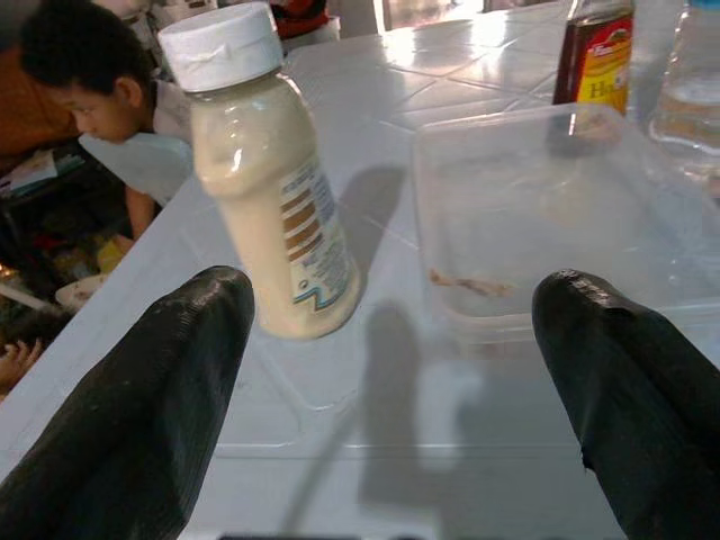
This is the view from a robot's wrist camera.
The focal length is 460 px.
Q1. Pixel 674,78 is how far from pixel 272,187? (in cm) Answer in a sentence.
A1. It's about 22.9 cm.

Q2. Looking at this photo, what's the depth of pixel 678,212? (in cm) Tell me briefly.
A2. About 25.4 cm from the camera.

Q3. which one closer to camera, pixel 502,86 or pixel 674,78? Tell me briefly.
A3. Pixel 674,78, I think.

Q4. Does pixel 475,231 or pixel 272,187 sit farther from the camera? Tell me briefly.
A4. Pixel 475,231.

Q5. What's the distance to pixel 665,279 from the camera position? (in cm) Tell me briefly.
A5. 21.5 cm, roughly.

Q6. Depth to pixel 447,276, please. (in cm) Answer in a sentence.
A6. It's 24.3 cm away.

